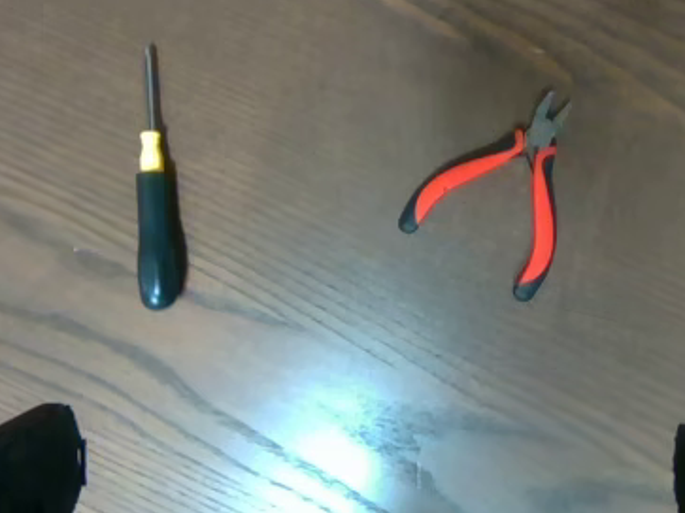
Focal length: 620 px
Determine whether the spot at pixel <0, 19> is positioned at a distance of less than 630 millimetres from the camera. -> Yes.
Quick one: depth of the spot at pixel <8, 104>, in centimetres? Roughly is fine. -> About 38 centimetres.
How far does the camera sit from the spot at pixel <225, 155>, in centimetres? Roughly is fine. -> About 35 centimetres.
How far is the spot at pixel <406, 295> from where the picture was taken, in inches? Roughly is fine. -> About 13 inches.
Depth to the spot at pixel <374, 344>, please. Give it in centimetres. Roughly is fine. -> About 34 centimetres.
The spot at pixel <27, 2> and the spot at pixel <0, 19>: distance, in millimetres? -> About 20 millimetres.
